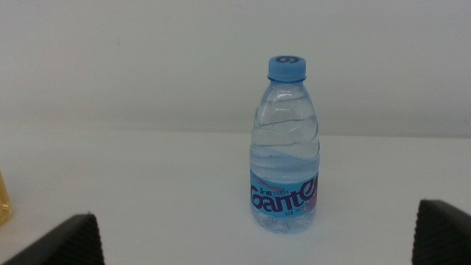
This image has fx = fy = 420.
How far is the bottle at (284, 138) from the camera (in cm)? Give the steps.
Actual span ≈ 16.0 cm
Edge pixels: (284, 56), (284, 232)
Span in pixels = 232 - 56 = 176 px
Depth = focal length · actual span / span in pixels = 420 · 16.0 / 176 = 38.2 cm
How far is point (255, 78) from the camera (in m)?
0.625
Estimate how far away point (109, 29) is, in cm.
61.1
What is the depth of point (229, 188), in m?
0.476
